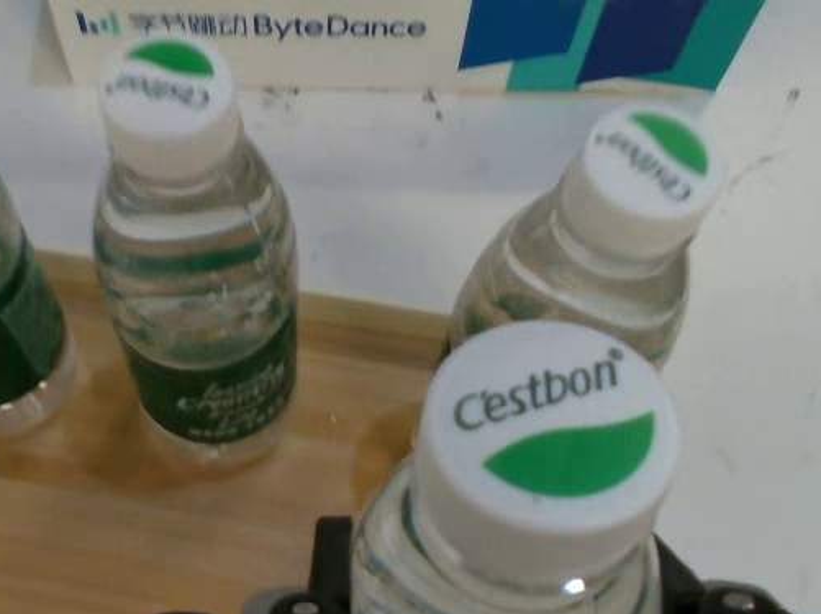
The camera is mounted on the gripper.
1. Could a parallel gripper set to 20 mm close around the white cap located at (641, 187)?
No
